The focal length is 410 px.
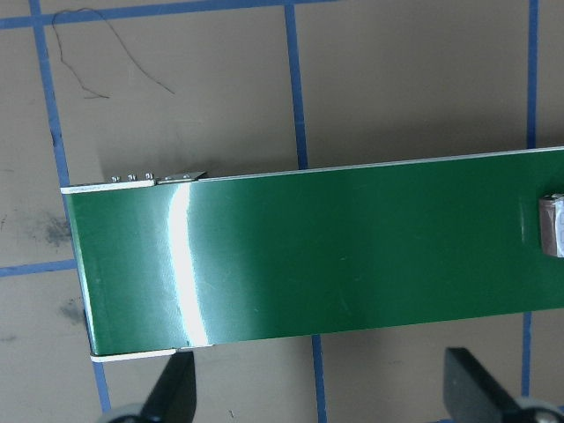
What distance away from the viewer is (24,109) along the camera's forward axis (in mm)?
400

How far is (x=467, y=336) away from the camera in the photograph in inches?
18.10

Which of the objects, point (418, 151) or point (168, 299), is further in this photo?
point (418, 151)

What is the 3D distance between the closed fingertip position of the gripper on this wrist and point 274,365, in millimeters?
317

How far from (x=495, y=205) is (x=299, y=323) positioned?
0.21 meters

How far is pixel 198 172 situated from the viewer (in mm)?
408

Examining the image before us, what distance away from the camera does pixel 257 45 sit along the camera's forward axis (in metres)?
0.40

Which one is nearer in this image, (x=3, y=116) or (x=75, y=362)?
(x=3, y=116)

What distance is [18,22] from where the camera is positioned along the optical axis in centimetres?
38.7

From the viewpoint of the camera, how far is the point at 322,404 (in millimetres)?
466

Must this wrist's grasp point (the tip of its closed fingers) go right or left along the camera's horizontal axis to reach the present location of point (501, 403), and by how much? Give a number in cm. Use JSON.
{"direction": "right", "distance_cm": 4.7}

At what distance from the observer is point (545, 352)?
468mm

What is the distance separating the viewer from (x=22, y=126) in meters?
0.40

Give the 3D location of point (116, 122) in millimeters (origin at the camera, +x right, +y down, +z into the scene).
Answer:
(-169, -88, 406)

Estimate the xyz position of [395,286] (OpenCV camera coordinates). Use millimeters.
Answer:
(100, 70, 373)

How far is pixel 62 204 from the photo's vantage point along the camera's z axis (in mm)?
417

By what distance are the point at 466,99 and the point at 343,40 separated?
140 millimetres

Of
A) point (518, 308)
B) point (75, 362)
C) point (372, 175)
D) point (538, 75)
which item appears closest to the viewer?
point (372, 175)

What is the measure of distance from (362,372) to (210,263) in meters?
0.23

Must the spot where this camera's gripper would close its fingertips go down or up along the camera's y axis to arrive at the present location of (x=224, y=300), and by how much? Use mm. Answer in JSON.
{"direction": "down", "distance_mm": 23}

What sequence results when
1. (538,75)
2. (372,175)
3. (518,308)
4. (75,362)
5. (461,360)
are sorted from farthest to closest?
(75,362) → (538,75) → (518,308) → (372,175) → (461,360)

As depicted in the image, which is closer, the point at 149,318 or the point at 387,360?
the point at 149,318

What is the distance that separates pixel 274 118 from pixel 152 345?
24.5cm

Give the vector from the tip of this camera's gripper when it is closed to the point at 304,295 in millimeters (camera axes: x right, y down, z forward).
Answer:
(5, 19, 209)

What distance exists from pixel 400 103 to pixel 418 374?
30.2 centimetres

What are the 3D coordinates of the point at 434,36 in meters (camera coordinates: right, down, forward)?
(0.149, -0.174, 0.406)

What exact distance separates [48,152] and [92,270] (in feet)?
0.46
